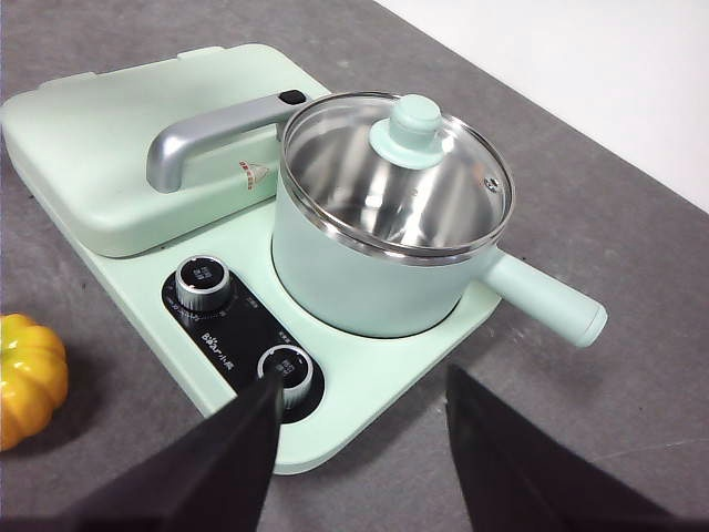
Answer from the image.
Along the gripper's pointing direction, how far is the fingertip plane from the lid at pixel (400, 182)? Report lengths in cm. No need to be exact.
22cm

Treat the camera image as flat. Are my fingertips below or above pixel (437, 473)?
Above

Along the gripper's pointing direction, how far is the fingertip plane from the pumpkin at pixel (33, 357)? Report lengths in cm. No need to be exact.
15cm

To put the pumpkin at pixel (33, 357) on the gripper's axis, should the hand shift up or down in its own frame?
Down

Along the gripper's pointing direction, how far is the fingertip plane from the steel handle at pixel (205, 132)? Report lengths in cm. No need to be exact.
24cm

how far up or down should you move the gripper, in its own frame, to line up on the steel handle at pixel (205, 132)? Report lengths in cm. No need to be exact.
Up: 3cm

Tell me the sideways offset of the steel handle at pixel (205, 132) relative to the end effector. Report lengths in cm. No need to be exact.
Left: 11cm

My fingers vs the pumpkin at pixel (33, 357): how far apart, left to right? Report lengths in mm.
Left: 193mm

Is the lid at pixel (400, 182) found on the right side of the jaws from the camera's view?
Yep

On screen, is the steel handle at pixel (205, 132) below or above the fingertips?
Above

